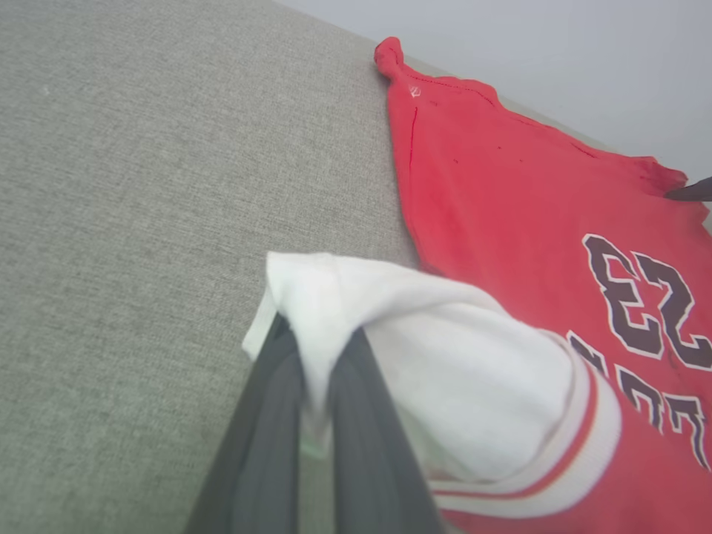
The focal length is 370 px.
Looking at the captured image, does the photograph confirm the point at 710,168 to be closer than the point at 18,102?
No

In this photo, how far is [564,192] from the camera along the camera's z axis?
0.924ft

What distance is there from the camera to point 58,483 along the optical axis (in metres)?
0.098

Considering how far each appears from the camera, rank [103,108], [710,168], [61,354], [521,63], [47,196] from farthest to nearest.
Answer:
[710,168], [521,63], [103,108], [47,196], [61,354]

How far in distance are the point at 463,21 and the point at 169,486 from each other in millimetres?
587

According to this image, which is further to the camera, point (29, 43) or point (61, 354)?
point (29, 43)

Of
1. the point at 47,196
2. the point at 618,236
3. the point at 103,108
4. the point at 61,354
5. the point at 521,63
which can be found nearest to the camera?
the point at 61,354

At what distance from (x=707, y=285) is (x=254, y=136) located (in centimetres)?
34.3

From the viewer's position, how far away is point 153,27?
0.734 feet

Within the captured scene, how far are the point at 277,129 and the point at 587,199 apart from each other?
24.1cm

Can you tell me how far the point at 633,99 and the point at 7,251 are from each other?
0.727 metres

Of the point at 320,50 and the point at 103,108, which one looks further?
the point at 320,50

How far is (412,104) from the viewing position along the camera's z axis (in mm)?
254

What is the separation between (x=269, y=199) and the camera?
17.5 centimetres

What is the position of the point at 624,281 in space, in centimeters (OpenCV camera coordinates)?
(17.1, 0.9, 24.1)

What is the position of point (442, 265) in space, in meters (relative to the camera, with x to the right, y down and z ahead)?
(0.042, -0.001, 0.184)

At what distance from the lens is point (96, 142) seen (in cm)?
15.6

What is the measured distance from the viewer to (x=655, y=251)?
0.923ft

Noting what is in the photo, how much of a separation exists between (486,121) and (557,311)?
6.49 inches

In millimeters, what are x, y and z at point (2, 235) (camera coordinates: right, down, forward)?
(-130, -11, 121)

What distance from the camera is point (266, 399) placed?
0.204 ft

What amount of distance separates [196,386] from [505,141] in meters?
0.276

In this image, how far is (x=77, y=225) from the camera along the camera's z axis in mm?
134
